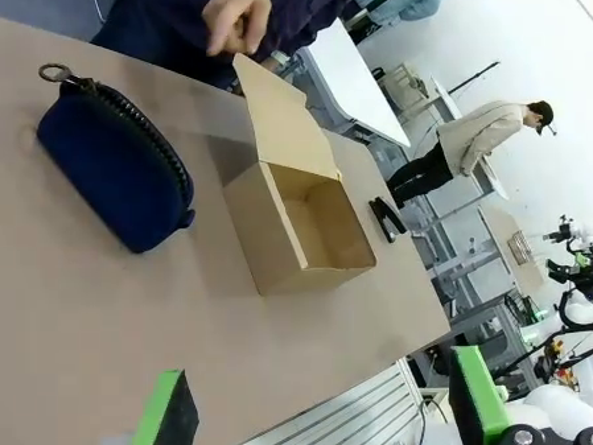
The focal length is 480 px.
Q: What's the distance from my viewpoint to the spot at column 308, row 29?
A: It's roughly 973 millimeters from the lens.
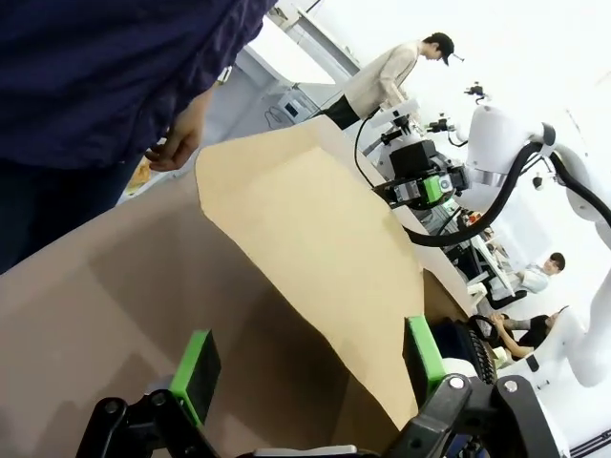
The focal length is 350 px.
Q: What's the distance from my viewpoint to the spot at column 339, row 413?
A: It's roughly 264 millimeters from the lens.
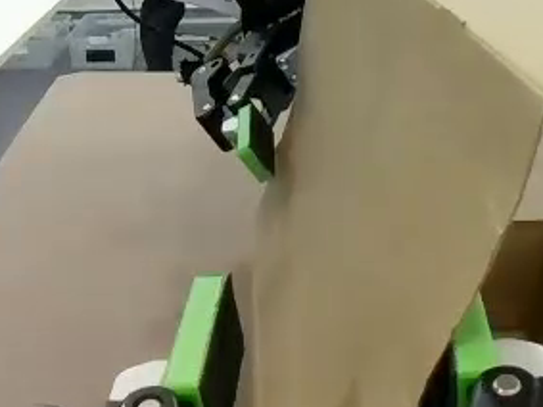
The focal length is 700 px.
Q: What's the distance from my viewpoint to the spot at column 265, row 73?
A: It's roughly 374 millimeters from the lens.
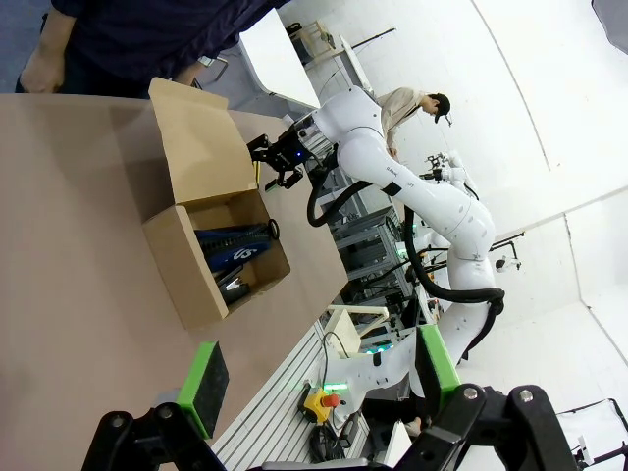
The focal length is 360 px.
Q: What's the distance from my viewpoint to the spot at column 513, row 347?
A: It's roughly 3665 millimeters from the lens.
